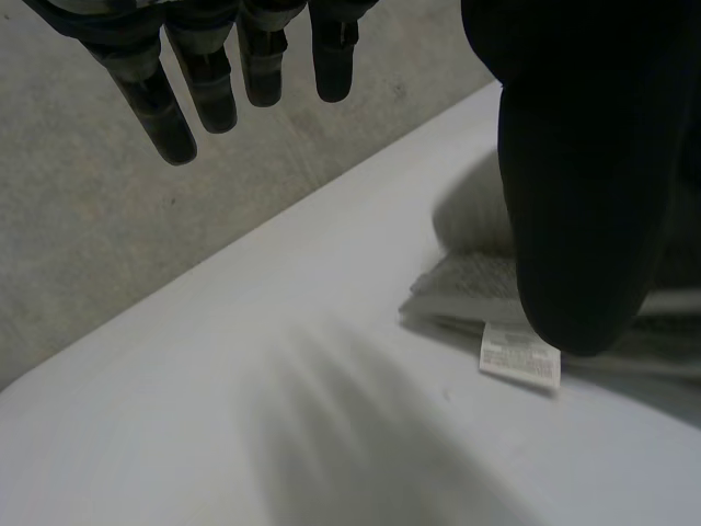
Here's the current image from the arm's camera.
How far does the camera sit from the point at x=26, y=24? Report lengths in cm. No need to be exact. Just the number.
Answer:
51
What distance is there between the point at x=68, y=215 and the point at x=417, y=137? Report lengths in cm. No need to be exact. Just the number.
Answer:
54
Compare the depth of the point at x=68, y=215 and the point at x=417, y=137. Which is farther?
Answer:
point at x=417, y=137
What's the z-distance of the point at x=152, y=244 from the camera? Report lengths in cm. No need to be exact. Just the number.
Answer:
63
how far is the point at x=158, y=186 from the point at x=93, y=185 in real life
Report lengths in cm. No need to be exact. Just the number.
Answer:
8
Estimate the distance between the camera and the point at x=48, y=373. Report lengths in cm. No need to be exact. Just the number.
Answer:
55
